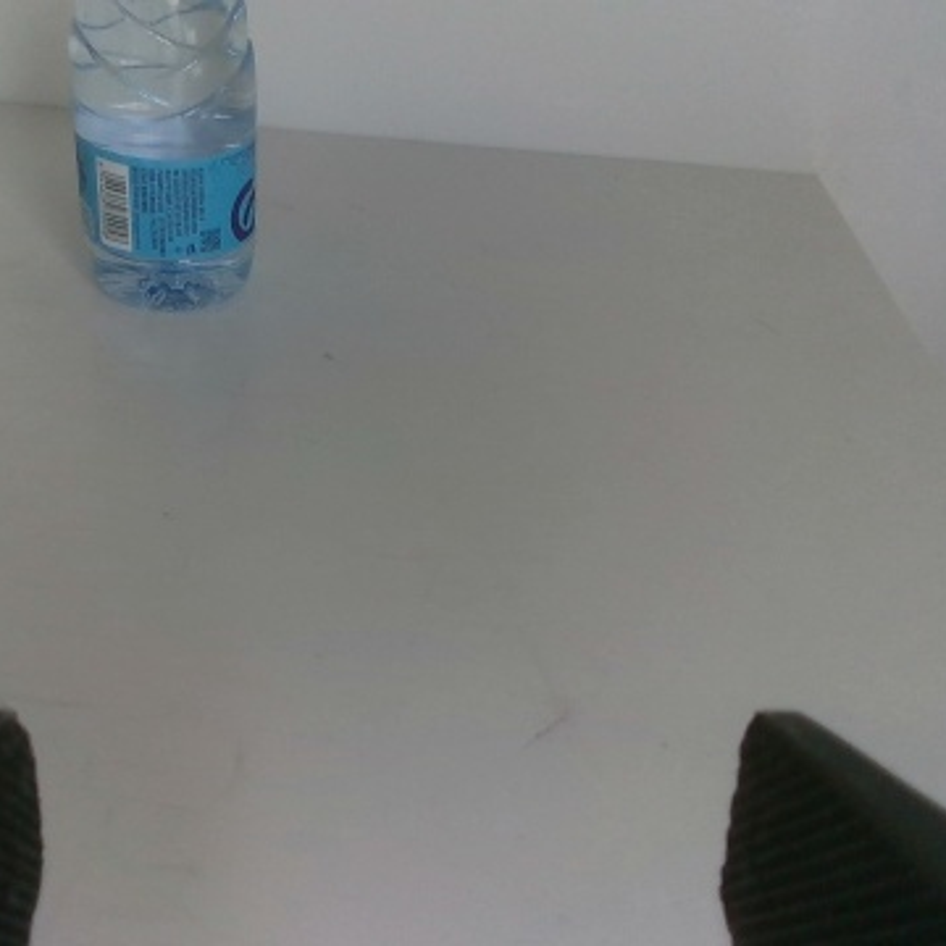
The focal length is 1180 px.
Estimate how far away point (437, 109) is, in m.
0.609
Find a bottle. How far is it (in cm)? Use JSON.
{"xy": [161, 51], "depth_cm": 40.6}
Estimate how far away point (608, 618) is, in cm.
33.5
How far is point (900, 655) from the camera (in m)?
0.330
